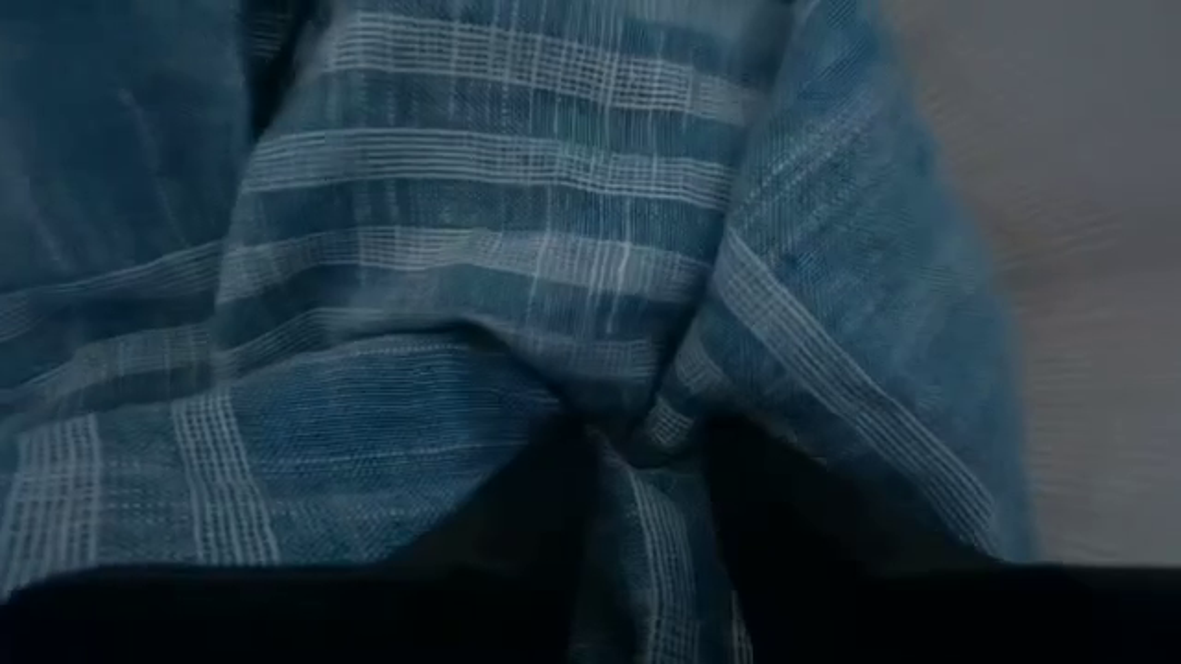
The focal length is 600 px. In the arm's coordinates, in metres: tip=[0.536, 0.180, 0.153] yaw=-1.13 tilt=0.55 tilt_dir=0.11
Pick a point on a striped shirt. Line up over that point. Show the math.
Striped shirt: pixel (644, 526)
Spot straight below the gripper: (650, 441)
Gap right in the picture ≈ -0.006 m
Gap up in the picture ≈ -0.013 m
Picture right, in the arm's axes = (cos(yaw), sin(yaw)) = (cos(-1.13), sin(-1.13)) = (0.427, -0.904)
Picture up, in the arm's axes = (-sin(yaw), cos(yaw)) = (0.904, 0.427)
Move = gap right × picture right + gap up × picture up = -0.006 × (0.427, -0.904) + (-0.013) × (0.904, 0.427) = (-0.014, 0.000) m
New position = tip + move = (0.536, 0.180) + (-0.014, 0.000) = (0.522, 0.180) m
Length of the move = √((-0.014)² + 0.000²) = 0.014 m
Already lined up (within 0.02 m)? 0.014 < 0.02, so yes
